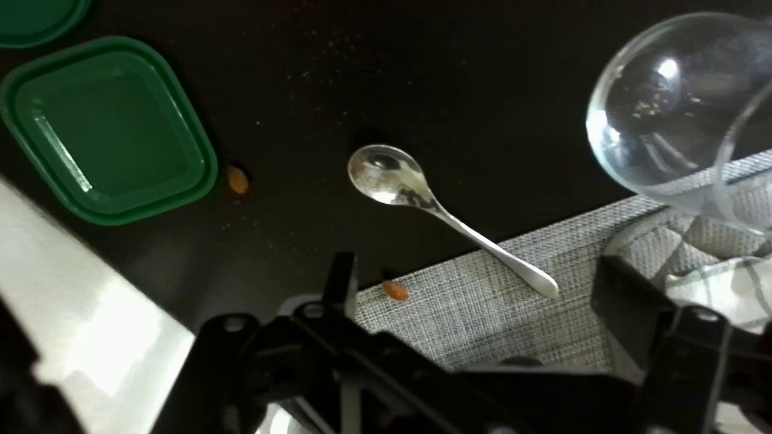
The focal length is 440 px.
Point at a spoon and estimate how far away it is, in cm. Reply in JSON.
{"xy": [384, 170], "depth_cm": 24.8}
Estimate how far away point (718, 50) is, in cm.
22.2
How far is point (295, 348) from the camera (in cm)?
11.1
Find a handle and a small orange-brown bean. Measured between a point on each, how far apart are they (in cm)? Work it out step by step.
Handle: pixel (532, 275), depth ≈ 30.1 cm
Small orange-brown bean: pixel (237, 176), depth ≈ 25.7 cm
Difference in the image plane ≈ 19.6 cm
Depth difference = 30.1 - 25.7 = 4.4 cm
Straight-line distance = √(difference in the image plane² + depth difference²) = √(19.6² + 4.4²) = 20.1 cm
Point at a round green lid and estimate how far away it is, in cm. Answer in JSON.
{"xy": [36, 20], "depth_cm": 21.3}
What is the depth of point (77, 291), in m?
0.253
